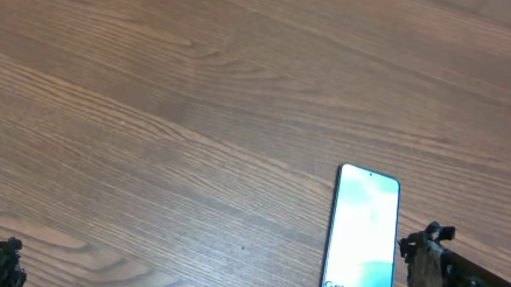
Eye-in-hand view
Query: Would the hand remain short of the phone seen at (361,250) following a 20 cm forward move along its axis? Yes or no?
Result: Yes.
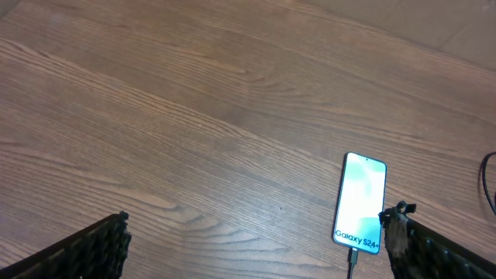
Query: Would the hand remain short of the phone seen at (360,205) following a 57 cm forward move along its axis? Yes or no?
Result: No.
